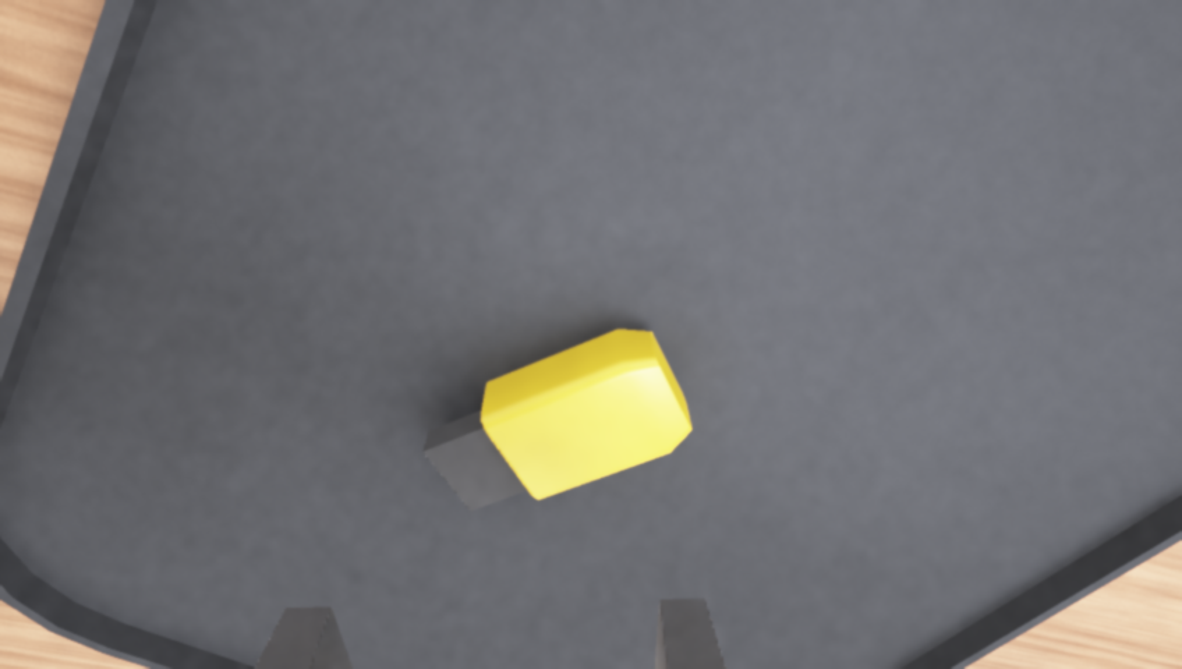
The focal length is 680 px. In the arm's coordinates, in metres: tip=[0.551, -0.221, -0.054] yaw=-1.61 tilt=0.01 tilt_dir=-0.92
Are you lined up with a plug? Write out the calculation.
Plug: at (563, 421)
Where the gripper would land: (516, 471)
Gap right in the picture ≈ 0.010 m
Gap up in the picture ≈ 0.014 m
Picture right, in the arm's axes = (cos(yaw), sin(yaw)) = (cos(-1.61), sin(-1.61)) = (-0.039, -0.999)
Picture up, in the arm's axes = (-sin(yaw), cos(yaw)) = (0.999, -0.039)
Move = gap right * picture right + gap up * picture up = 0.010 * (-0.039, -0.999) + 0.014 * (0.999, -0.039) = (0.014, -0.011) m
New position = tip + move = (0.551, -0.221) + (0.014, -0.011) = (0.565, -0.232) m
Length of the move = sqrt(0.014^2 + (-0.011)^2) = 0.018 m
Lined up (within 0.02 m)? 0.018 < 0.02, so yes
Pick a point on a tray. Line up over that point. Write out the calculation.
Tray: at (547, 193)
Where the gripper would land: (516, 471)
Gap right in the picture ≈ 0.009 m
Gap up in the picture ≈ 0.056 m
Picture right, in the arm's axes = (cos(yaw), sin(yaw)) = (cos(-1.61), sin(-1.61)) = (-0.039, -0.999)
Picture up, in the arm's axes = (-sin(yaw), cos(yaw)) = (0.999, -0.039)
Move = gap right * picture right + gap up * picture up = 0.009 * (-0.039, -0.999) + 0.056 * (0.999, -0.039) = (0.056, -0.011) m
New position = tip + move = (0.551, -0.221) + (0.056, -0.011) = (0.607, -0.232) m
Length of the move = sqrt(0.056^2 + (-0.011)^2) = 0.057 m
Lined up before moving (within 0.02 m)? 0.057 >= 0.02, so no
